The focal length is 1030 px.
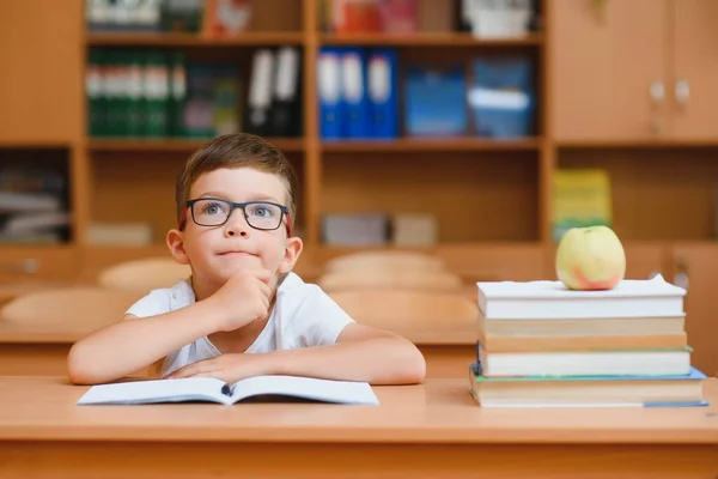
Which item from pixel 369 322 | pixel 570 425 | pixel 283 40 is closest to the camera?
pixel 570 425

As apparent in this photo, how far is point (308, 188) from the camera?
4609mm

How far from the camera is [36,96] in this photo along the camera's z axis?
4602mm

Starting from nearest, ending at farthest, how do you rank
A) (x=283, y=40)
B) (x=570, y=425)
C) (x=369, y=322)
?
(x=570, y=425)
(x=369, y=322)
(x=283, y=40)

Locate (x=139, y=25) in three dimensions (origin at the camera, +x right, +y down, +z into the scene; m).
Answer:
(-0.97, -0.94, 4.55)

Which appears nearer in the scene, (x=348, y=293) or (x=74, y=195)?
(x=348, y=293)

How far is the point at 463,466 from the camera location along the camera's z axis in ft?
4.17

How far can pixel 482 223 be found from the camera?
197 inches

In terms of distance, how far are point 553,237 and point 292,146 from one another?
1.23m

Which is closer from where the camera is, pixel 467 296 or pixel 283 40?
pixel 467 296

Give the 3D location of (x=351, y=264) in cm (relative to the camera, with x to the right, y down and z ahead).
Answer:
(-3, 9, 398)

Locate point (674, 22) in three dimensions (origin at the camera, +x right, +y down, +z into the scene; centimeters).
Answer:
(139, -96, 454)

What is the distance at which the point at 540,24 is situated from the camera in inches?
182

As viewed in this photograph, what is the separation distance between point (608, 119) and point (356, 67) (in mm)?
1141

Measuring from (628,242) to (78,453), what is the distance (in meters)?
3.73

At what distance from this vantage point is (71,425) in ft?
4.12

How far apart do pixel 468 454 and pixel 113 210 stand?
395 cm

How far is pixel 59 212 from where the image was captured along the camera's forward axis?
4.69 meters

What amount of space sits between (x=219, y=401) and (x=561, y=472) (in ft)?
1.49

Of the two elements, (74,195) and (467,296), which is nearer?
(467,296)

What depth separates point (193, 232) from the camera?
167 centimetres

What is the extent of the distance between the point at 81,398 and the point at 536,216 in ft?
12.3

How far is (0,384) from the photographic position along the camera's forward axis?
5.10 ft
